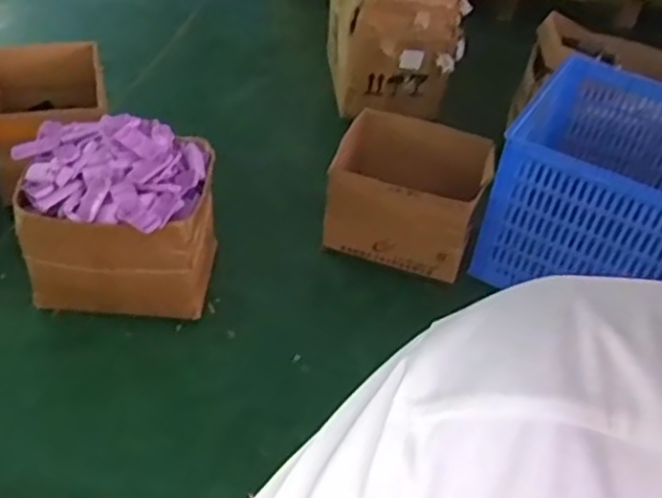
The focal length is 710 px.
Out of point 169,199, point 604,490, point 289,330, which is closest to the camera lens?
point 604,490

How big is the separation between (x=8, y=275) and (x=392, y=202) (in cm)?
82.9

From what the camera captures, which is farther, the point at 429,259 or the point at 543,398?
the point at 429,259

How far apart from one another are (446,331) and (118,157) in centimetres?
117.5

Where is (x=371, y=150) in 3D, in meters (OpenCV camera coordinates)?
(0.085, -0.206, 1.486)

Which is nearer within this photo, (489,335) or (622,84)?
(489,335)

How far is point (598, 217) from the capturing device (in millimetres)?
1326

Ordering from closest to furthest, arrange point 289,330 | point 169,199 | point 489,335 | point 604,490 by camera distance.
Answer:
point 604,490 → point 489,335 → point 169,199 → point 289,330

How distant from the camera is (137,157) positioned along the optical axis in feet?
4.318

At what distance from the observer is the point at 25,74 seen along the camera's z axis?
1718 millimetres

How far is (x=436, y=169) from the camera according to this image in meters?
1.528

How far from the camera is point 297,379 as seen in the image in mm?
1335

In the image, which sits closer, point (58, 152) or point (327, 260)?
point (58, 152)

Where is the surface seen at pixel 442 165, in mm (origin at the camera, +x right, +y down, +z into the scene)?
(240, -180, 1521)

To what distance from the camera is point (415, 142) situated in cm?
149.8

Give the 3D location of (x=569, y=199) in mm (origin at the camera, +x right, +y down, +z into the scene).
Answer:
(450, -93, 1335)

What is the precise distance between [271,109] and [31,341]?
922 mm

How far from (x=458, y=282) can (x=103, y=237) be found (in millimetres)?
691

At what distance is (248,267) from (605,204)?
2.421 ft

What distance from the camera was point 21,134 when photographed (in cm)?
148.8

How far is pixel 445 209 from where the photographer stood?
4.653 ft

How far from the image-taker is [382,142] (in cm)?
148.9

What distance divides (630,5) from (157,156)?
67.22 inches
